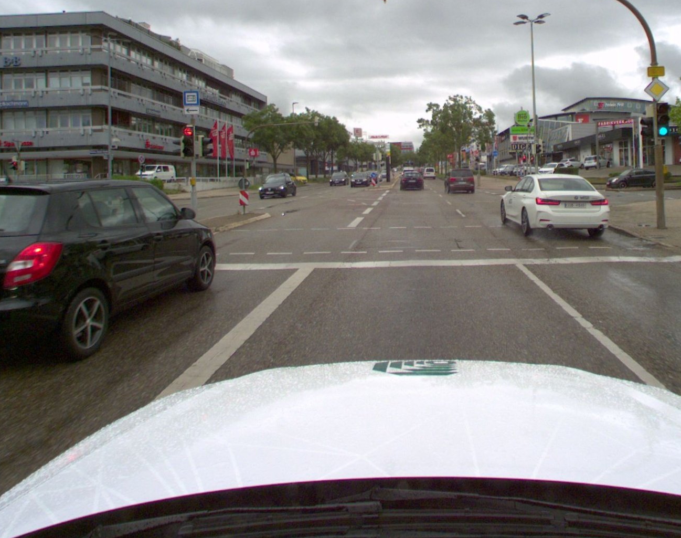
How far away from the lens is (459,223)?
13997mm

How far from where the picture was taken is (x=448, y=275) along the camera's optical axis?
23.9 feet

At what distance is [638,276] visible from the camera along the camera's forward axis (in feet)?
21.8

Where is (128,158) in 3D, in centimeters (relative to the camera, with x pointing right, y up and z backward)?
(-2257, 1203, -5739)

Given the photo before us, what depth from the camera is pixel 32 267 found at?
13.9ft

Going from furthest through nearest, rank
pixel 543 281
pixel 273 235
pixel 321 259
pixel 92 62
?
pixel 92 62 → pixel 273 235 → pixel 321 259 → pixel 543 281

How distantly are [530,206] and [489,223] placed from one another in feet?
10.1

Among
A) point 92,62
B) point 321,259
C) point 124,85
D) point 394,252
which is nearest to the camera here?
point 321,259

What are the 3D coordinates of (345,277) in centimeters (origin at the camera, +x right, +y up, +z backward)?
(11, -10, -738)

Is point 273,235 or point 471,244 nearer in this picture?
point 471,244

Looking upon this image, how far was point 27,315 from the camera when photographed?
168 inches

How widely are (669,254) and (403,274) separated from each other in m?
4.97

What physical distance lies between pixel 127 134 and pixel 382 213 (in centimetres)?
4540

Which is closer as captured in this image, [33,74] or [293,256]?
[293,256]

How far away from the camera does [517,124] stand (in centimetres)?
5707

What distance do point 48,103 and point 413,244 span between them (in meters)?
52.5

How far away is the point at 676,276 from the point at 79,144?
184 feet

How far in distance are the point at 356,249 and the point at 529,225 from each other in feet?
13.9

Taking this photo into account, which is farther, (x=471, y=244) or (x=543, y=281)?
(x=471, y=244)

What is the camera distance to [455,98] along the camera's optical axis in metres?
53.0

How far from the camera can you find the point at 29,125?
5354 centimetres

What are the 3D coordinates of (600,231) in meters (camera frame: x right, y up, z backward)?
(5.79, 0.76, -10.71)

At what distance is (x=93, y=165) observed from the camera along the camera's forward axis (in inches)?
2074
